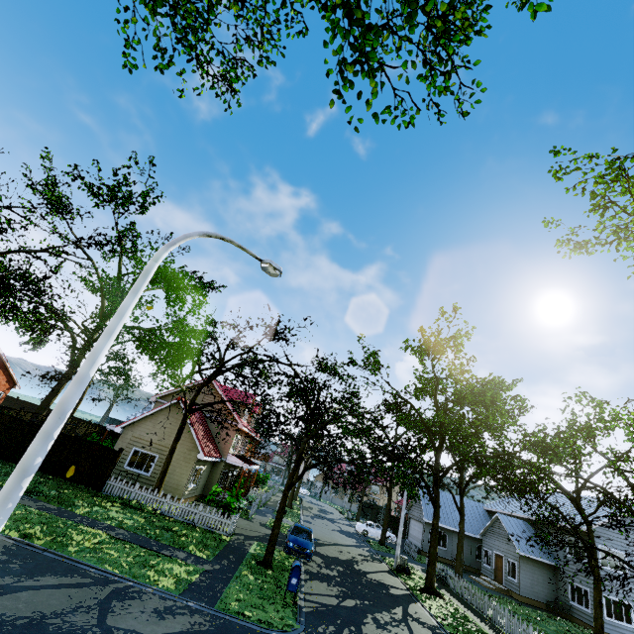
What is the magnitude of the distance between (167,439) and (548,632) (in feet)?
86.8

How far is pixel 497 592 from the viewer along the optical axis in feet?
85.2

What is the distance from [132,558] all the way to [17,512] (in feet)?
17.3

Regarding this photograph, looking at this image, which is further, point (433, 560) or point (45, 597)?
point (433, 560)

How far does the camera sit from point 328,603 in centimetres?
1355

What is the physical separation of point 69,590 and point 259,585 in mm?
7079

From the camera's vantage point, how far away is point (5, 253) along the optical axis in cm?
1722

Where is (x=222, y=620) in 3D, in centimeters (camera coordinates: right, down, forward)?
(-290, 930, 971)

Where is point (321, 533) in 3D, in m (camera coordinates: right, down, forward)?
(0.41, 19.99, 29.28)

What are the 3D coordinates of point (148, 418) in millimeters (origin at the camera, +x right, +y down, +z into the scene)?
(-12721, 7647, 23875)

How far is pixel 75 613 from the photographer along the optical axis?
7941mm

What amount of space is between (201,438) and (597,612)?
2525 centimetres

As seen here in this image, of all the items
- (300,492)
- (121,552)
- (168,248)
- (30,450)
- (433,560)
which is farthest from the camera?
(300,492)

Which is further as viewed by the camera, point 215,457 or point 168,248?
point 215,457

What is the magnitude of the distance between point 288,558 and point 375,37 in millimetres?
23579

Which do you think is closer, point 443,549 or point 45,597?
point 45,597

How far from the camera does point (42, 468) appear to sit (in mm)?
18719

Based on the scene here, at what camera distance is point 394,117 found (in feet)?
35.1

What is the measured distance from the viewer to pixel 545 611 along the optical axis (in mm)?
24484

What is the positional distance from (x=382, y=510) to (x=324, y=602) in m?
36.1

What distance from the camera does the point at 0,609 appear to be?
7.27m

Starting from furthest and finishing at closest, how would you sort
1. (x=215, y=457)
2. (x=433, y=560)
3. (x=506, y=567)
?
(x=506, y=567)
(x=215, y=457)
(x=433, y=560)

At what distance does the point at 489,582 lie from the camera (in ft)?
90.7
